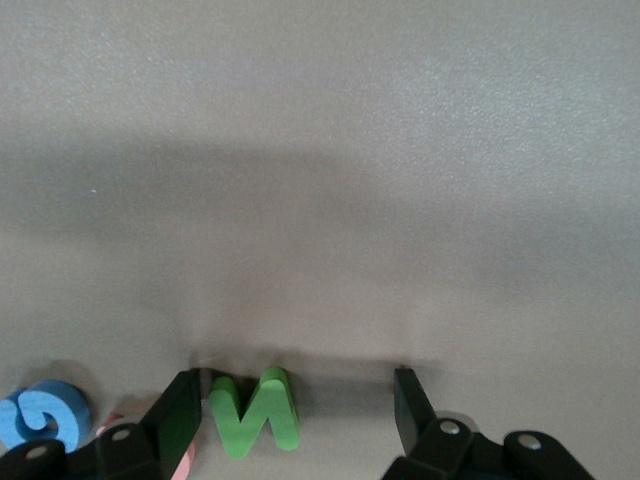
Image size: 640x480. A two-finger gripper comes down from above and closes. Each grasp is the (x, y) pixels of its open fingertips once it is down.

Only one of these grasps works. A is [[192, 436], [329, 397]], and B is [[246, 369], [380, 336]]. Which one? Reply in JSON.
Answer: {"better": "A", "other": "slips"}

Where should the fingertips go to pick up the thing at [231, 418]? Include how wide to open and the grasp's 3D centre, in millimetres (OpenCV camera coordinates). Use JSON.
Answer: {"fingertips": [[193, 422], [322, 399]], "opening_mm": 53, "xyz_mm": [-26, 67, 152]}

